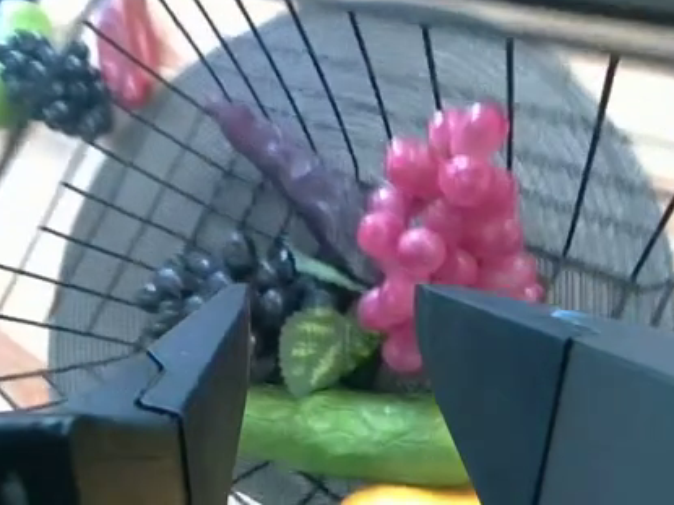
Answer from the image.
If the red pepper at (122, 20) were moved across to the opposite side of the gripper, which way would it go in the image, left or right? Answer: right
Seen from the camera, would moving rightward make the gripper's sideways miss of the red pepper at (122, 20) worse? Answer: yes
